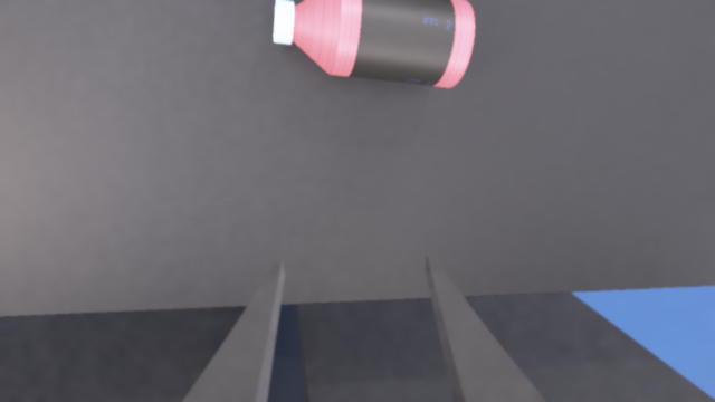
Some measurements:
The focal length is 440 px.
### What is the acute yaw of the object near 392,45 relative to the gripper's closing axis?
8°

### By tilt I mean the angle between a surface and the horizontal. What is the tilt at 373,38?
10°

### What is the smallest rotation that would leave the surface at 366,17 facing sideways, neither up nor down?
77°

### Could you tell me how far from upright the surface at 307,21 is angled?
54°

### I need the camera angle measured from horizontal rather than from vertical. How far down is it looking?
70°

